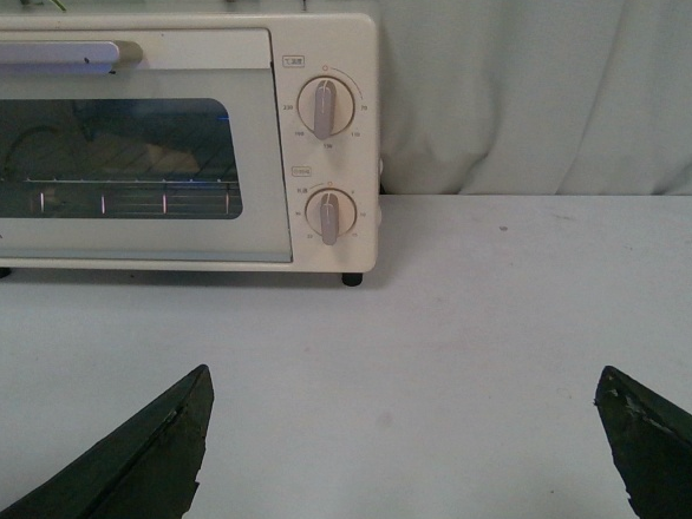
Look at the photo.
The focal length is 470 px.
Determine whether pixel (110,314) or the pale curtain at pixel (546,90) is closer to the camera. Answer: pixel (110,314)
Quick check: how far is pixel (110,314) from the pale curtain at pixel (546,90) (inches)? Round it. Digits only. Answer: 18
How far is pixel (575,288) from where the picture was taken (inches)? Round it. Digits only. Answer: 16
